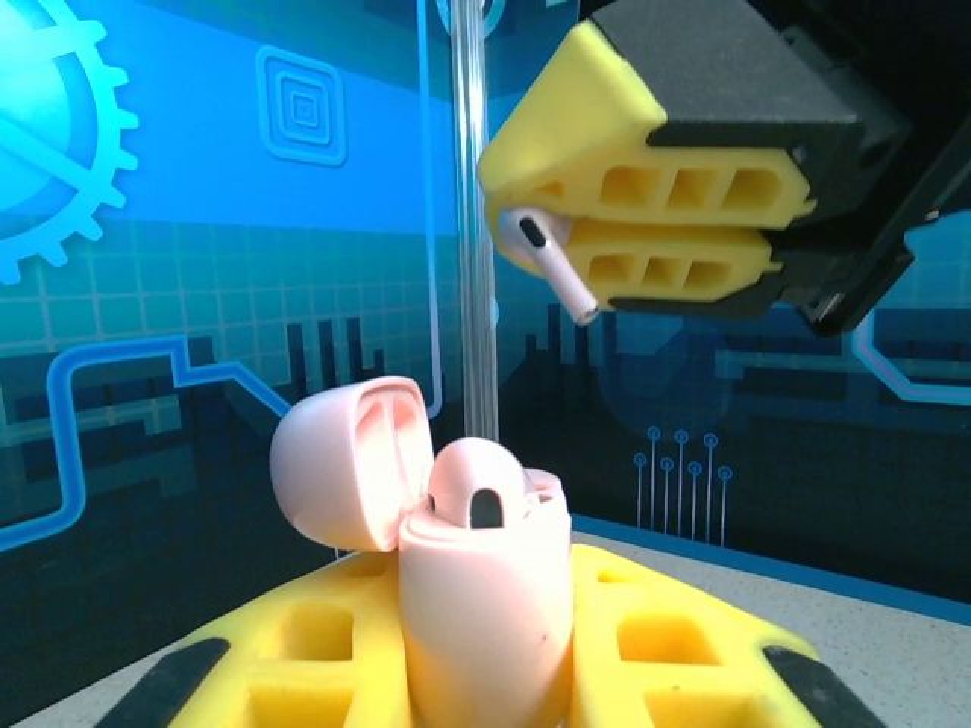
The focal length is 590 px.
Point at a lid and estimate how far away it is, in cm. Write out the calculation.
Location: (352, 454)
Opposite edges: (351, 385), (351, 549)
Size in the image = 549 − 385 = 164 px
Actual size ≈ 2.0 cm
Distance from the camera = focal length × actual size / size in the image = 590 × 2.0 / 164 = 7.2 cm
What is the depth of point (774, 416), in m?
0.688
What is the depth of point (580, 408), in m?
0.839
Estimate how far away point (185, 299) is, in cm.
56.8
